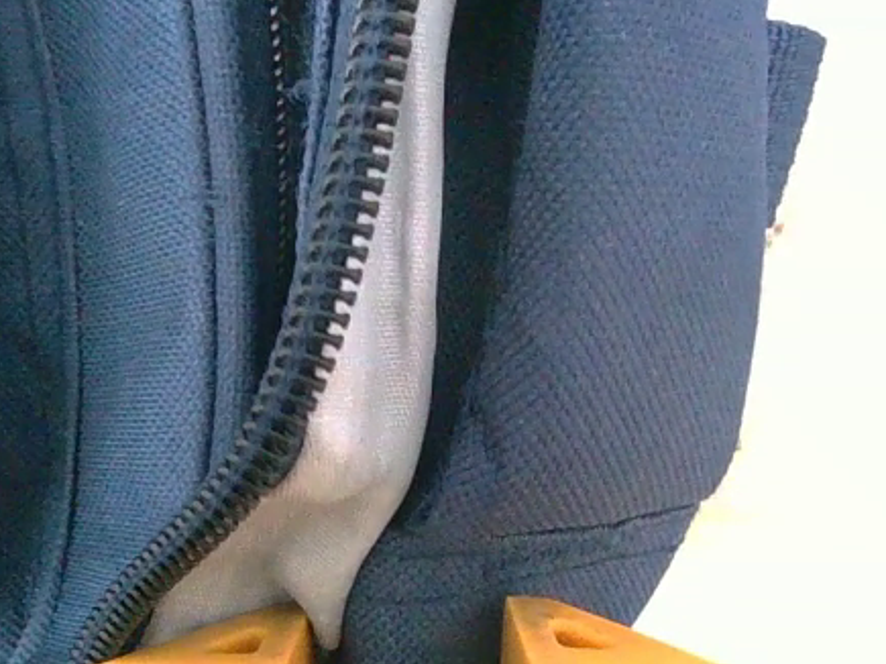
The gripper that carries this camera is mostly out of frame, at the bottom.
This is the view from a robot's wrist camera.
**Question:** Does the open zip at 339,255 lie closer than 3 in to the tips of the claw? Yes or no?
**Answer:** yes

